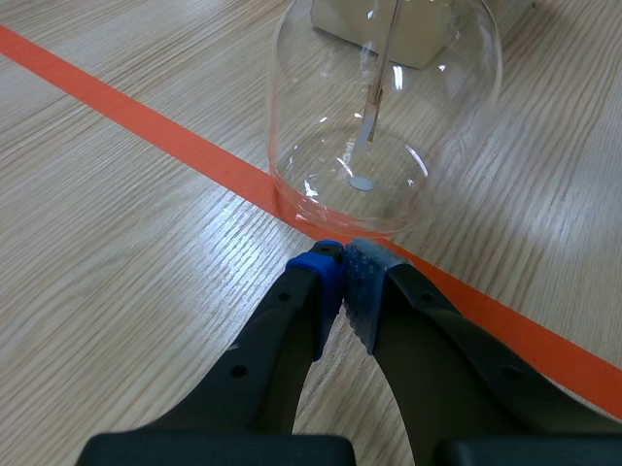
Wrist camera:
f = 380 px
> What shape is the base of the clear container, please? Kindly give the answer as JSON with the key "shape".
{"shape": "round"}
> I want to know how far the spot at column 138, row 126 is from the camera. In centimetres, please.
21.5 cm
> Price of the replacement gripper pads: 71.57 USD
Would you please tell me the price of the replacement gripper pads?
71.57 USD
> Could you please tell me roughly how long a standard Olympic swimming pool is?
50 metres
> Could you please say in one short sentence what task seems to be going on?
The gripper seems to be reaching towards a clear container on a table, perhaps to pick it up.
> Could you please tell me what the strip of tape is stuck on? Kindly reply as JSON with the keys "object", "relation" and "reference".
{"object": "strip of tape", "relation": "on", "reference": "wood-grain surface"}
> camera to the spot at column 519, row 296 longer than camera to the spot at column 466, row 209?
No
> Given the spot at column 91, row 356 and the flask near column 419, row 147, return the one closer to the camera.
The spot at column 91, row 356
